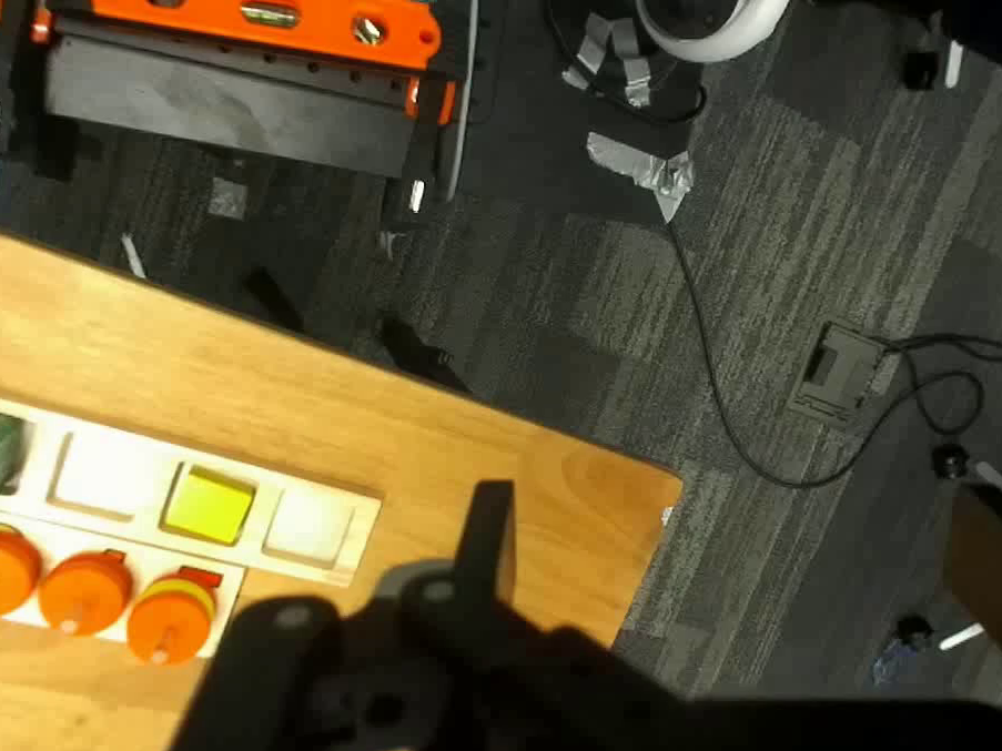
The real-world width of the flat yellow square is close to 3.8 cm.
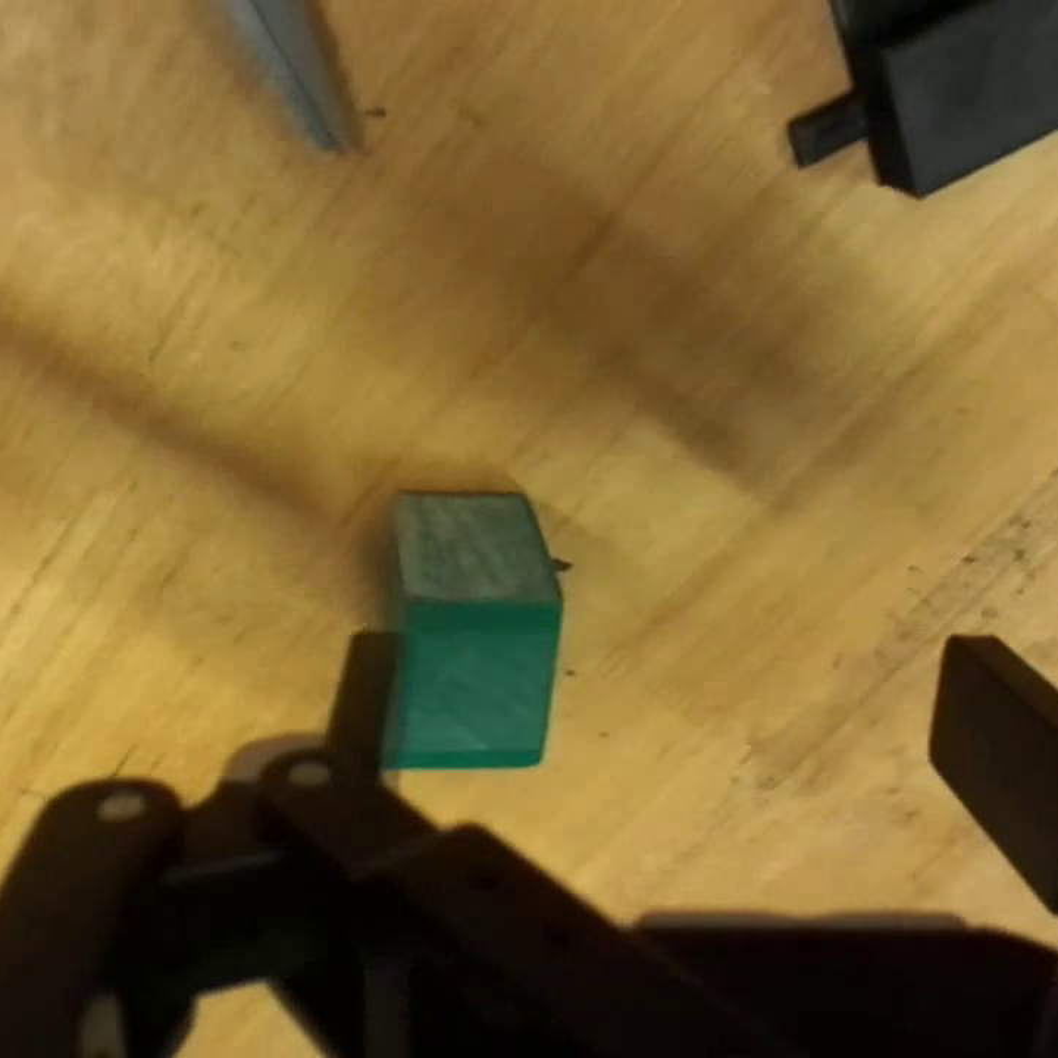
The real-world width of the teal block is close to 2.7 cm.
